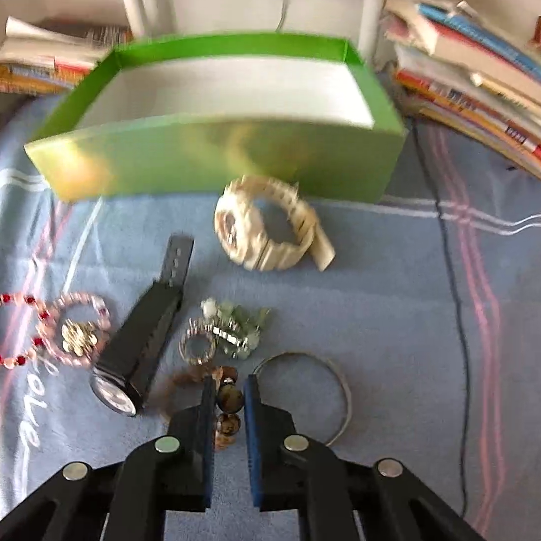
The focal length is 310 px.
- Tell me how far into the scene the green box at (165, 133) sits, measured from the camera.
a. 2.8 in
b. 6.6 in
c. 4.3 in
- b. 6.6 in
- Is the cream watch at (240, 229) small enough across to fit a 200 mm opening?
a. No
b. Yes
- b. Yes
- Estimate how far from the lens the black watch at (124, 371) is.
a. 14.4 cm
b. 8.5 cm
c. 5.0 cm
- a. 14.4 cm
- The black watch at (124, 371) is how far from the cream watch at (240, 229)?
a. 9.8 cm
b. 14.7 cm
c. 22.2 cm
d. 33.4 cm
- a. 9.8 cm
